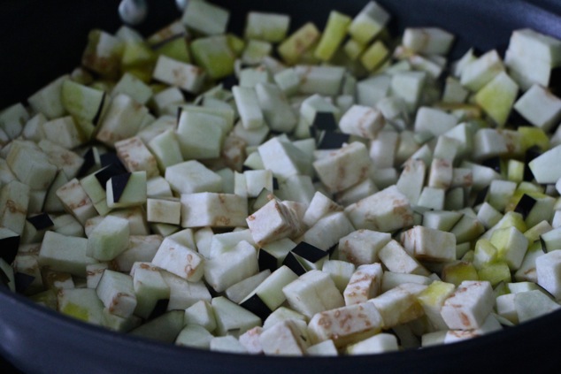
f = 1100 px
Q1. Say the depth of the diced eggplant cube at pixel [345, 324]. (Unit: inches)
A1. I'd say 12.2in.

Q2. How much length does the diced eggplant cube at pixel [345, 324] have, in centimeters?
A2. 2.1cm, roughly.

